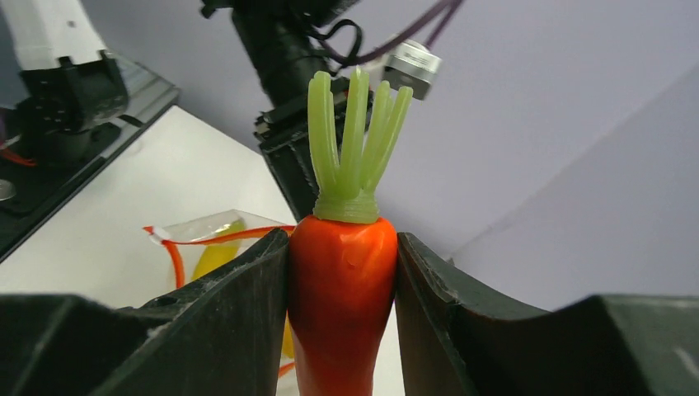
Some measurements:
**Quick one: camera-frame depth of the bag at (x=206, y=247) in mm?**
Around 488 mm.

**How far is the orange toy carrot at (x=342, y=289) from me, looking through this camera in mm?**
Around 114 mm.

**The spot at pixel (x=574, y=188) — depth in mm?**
Around 712 mm.

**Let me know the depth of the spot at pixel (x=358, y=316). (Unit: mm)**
Around 117 mm.

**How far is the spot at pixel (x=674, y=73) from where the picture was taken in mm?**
Around 621 mm.

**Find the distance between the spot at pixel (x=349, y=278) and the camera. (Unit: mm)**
Around 114 mm.

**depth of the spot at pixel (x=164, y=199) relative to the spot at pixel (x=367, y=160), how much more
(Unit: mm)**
Around 391 mm.

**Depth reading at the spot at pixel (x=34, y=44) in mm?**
Around 348 mm.

